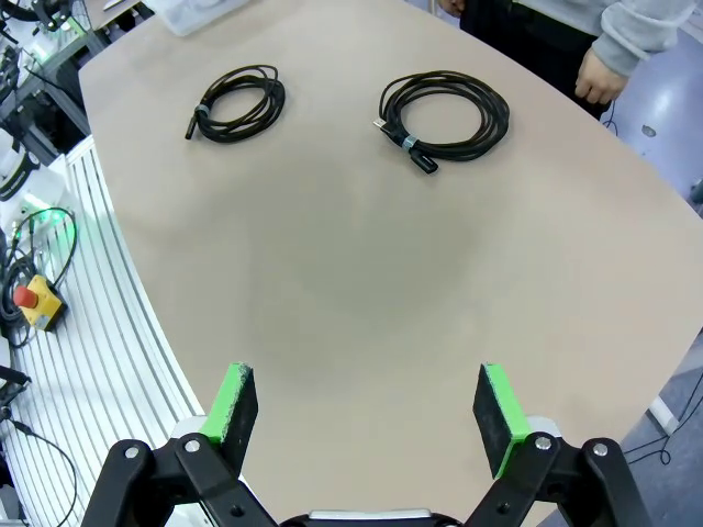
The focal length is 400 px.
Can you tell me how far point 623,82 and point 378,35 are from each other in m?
0.439

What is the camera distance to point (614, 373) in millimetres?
321

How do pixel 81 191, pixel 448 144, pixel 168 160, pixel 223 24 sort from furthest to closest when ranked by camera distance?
1. pixel 81 191
2. pixel 223 24
3. pixel 168 160
4. pixel 448 144

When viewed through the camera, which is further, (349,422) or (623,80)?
(623,80)

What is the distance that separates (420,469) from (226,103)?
1.786 feet

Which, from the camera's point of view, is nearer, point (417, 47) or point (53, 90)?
point (417, 47)

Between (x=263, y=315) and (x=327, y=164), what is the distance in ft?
0.642

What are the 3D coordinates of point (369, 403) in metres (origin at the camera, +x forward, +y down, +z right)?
(0.349, 0.117, 0.014)

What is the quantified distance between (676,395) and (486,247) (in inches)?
49.43

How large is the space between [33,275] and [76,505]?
0.469 metres

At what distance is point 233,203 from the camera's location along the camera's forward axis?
458 mm

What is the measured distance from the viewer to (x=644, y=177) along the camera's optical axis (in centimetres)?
39.4

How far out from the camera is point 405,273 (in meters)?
0.393

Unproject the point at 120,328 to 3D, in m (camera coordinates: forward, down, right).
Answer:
(0.585, 0.090, -0.397)

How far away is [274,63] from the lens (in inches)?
21.99

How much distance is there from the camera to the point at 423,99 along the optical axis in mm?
482

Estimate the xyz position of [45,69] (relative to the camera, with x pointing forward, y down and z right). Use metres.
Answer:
(1.218, -0.946, -1.418)

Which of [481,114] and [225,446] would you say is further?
[481,114]

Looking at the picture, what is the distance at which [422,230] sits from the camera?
1.342 ft

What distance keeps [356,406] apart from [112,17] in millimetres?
1819

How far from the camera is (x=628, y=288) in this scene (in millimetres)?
350

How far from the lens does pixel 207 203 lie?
466mm

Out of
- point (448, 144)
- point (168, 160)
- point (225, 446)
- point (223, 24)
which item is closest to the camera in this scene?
point (225, 446)
